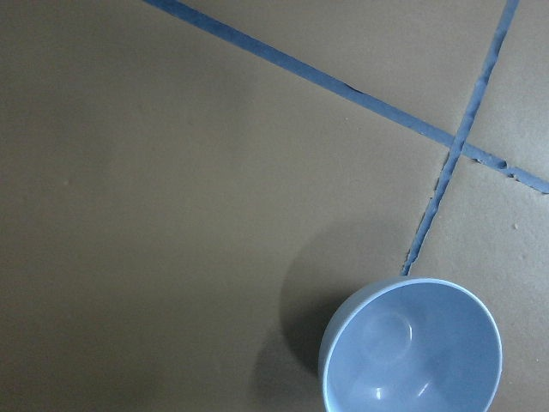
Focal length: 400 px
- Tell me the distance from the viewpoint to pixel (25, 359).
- Approx. 10.8 inches
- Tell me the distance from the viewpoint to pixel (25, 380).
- Approx. 10.8 inches
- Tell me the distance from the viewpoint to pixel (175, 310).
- Approx. 11.4 inches
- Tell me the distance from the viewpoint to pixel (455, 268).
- Approx. 13.0 inches
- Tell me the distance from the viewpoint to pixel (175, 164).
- Approx. 11.0 inches
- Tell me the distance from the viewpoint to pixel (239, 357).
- Approx. 11.9 inches
